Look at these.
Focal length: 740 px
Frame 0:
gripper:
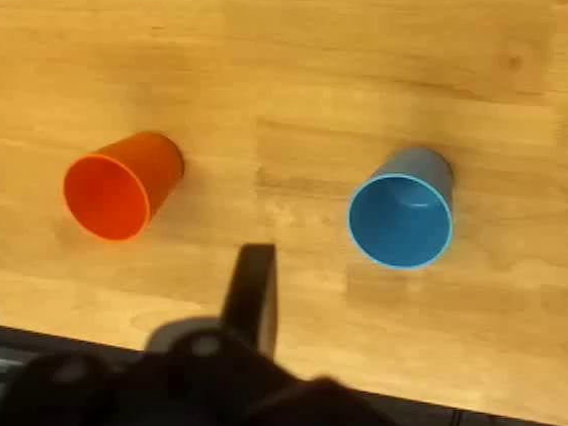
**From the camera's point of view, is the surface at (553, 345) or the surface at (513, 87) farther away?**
the surface at (553, 345)

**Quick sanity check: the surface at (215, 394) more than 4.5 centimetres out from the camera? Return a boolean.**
true

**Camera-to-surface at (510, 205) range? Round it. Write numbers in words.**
fifty-eight centimetres

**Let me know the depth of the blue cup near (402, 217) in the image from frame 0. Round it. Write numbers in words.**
fifty-nine centimetres

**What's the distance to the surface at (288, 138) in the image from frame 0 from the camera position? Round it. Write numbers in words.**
sixty-two centimetres

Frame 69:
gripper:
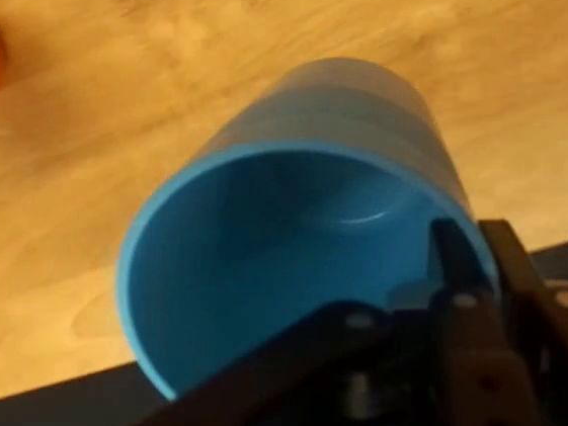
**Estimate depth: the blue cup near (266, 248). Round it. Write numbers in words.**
twenty-one centimetres

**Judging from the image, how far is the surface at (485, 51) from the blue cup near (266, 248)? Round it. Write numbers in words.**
nineteen centimetres

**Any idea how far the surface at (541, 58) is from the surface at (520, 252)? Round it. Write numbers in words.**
twenty-three centimetres

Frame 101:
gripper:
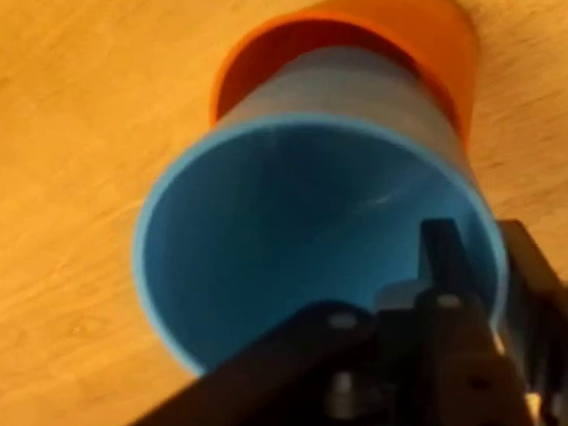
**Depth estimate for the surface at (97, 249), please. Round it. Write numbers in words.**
forty centimetres

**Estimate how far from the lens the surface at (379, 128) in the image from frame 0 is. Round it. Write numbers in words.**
fifty-nine centimetres

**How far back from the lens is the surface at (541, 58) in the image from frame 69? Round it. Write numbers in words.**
thirty-four centimetres

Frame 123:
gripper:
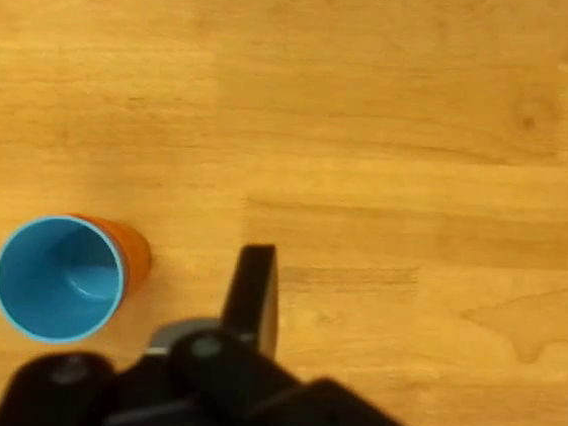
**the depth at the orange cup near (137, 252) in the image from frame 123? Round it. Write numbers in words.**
fifty-three centimetres

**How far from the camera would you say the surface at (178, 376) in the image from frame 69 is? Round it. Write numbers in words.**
sixteen centimetres

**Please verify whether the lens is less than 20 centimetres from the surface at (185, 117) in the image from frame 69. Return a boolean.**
false

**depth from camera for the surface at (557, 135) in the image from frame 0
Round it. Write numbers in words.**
fifty-four centimetres

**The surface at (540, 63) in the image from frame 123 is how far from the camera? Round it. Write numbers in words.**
fifty-two centimetres

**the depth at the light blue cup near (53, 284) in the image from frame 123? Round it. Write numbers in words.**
fifty-five centimetres

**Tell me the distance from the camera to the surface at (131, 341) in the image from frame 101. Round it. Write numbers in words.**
forty-three centimetres

